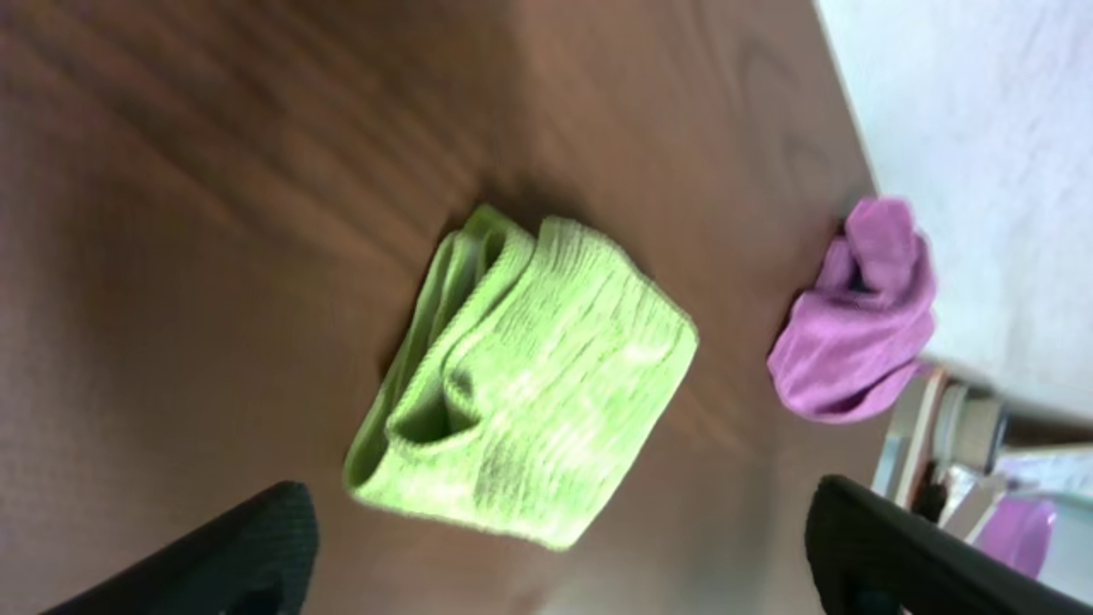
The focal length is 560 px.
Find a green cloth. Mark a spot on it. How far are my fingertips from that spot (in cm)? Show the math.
Where the fingertips would meet: at (545, 505), depth ~ 9.5 cm
Green cloth: at (537, 373), depth ~ 21.9 cm
Ahead = object depth - fingertip depth = 21.9 - 9.5 = 12.4 cm
Right of the fingertips ~ -0.5 cm
Down from the fingertips ~ -0.8 cm
Total distance = sqrt(ahead**2 + right**2 + down**2) = sqrt(12.4**2 + (-0.5)**2 + (-0.8)**2) = 12.4 cm
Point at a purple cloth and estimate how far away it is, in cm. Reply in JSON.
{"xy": [859, 330], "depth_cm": 51.1}
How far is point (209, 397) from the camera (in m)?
0.17
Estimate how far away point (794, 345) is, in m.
0.50
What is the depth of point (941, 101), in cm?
52.4
